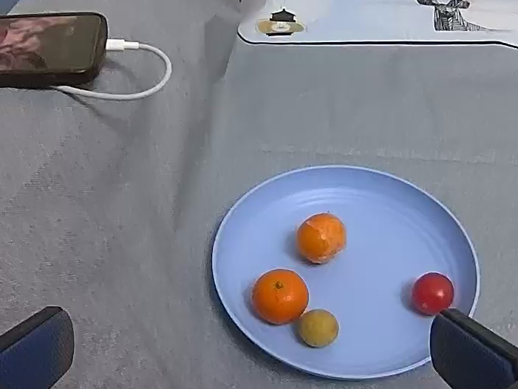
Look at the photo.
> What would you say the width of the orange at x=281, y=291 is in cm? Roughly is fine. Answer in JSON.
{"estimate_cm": 4}
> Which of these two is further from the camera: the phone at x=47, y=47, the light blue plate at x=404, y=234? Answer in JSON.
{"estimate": "light blue plate"}
